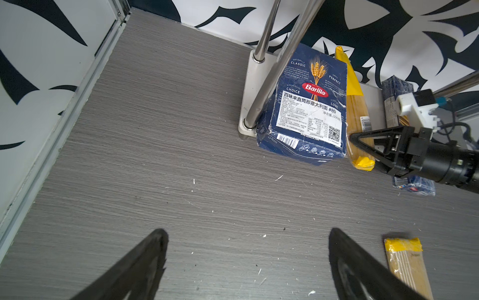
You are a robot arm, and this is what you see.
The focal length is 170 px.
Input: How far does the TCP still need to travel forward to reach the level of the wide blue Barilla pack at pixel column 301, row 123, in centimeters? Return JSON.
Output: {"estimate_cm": 20}
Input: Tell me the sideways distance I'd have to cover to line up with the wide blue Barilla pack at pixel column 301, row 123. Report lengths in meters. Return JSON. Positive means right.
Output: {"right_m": 0.10}
